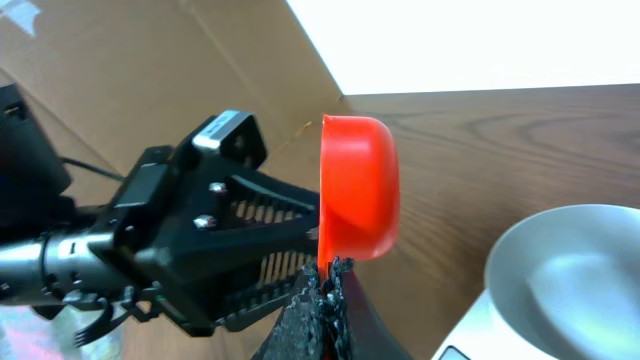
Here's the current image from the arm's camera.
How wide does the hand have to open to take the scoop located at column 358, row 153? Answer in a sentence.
A gripper closing on the scoop located at column 358, row 153 needs an opening of about 0.027 meters.
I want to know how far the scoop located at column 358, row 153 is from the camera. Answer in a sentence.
The scoop located at column 358, row 153 lies at roughly 0.110 meters from the camera.
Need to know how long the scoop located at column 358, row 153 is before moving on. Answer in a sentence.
The estimated length of the scoop located at column 358, row 153 is 0.052 meters.
